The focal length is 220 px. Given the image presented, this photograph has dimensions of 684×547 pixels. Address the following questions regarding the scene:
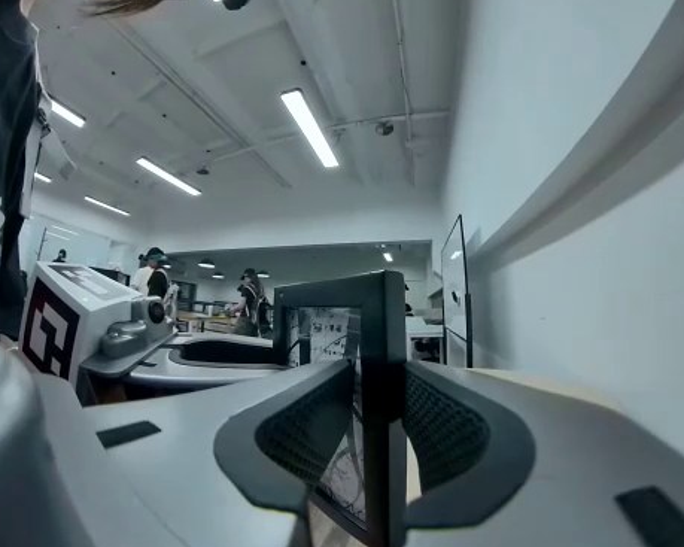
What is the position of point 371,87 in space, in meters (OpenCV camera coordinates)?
(0.267, -2.043, 1.960)

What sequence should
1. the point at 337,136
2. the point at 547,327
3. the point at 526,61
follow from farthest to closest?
1. the point at 337,136
2. the point at 547,327
3. the point at 526,61

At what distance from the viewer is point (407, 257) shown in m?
4.97

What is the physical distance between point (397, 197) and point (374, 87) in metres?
2.15

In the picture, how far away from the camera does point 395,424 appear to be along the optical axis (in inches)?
4.04

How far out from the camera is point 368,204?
4025 mm

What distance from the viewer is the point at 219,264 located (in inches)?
227.45

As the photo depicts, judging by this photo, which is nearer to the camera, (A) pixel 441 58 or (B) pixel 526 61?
(B) pixel 526 61

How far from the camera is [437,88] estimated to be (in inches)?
67.50

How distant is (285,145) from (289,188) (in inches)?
49.63

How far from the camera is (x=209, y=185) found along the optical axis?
4799 millimetres

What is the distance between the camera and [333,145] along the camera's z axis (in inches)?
107.38

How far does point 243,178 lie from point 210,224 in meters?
1.42

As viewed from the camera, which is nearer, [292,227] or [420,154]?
[420,154]

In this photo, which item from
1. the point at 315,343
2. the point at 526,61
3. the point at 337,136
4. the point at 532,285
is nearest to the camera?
the point at 315,343

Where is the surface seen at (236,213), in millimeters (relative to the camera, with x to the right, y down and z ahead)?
(-2409, -1286, 4800)

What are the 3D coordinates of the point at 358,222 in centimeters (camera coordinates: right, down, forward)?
(29.0, -93.2, 404.6)

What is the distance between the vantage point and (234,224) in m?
4.79

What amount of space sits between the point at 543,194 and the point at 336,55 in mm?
2274

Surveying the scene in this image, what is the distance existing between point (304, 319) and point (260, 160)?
423.8cm

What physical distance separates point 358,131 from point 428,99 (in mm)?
1094

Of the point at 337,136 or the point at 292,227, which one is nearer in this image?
the point at 337,136

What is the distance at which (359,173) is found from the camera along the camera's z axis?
3639 millimetres
